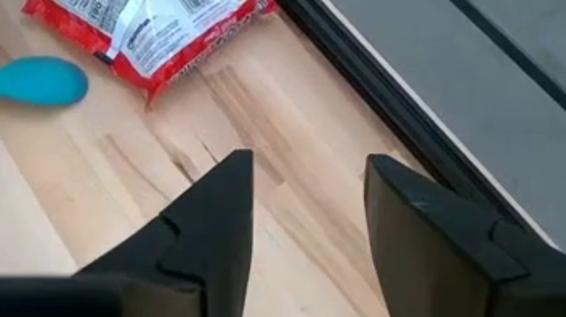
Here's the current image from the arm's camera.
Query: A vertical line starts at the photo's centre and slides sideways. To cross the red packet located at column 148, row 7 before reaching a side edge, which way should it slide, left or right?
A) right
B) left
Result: B) left
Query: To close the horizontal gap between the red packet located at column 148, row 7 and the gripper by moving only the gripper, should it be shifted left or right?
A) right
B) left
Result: B) left
